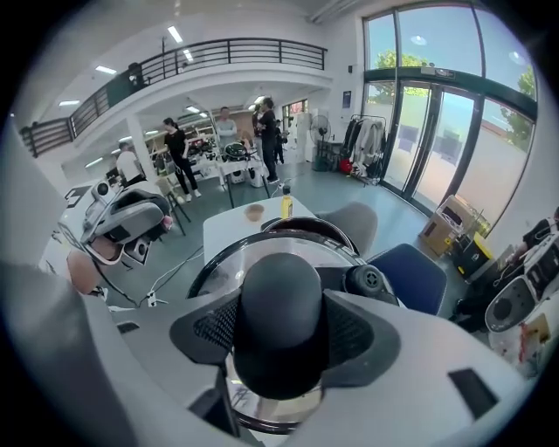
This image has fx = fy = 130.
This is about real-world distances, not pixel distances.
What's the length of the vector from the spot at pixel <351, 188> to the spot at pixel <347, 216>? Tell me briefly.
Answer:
Straight line: 292cm.
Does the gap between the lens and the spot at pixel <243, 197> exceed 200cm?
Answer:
yes
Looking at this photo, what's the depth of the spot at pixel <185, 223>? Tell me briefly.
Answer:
Approximately 241cm.
